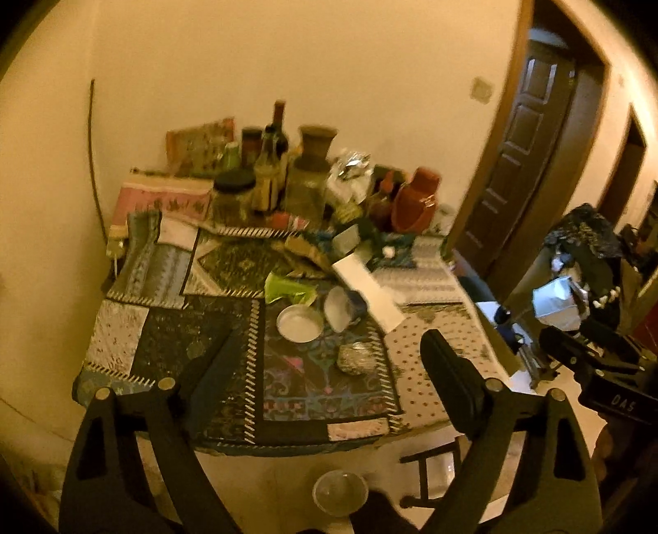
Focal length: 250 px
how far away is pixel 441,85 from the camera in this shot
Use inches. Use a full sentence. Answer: Along the camera's viewing axis, pixel 441,85 is 24.0 in out.
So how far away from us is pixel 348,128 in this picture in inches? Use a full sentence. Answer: The picture puts pixel 348,128 at a depth of 28.0 in.
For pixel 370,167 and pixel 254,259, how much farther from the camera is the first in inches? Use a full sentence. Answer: The distance from the camera to pixel 370,167 minus the distance to pixel 254,259 comes out to 12.5 in.
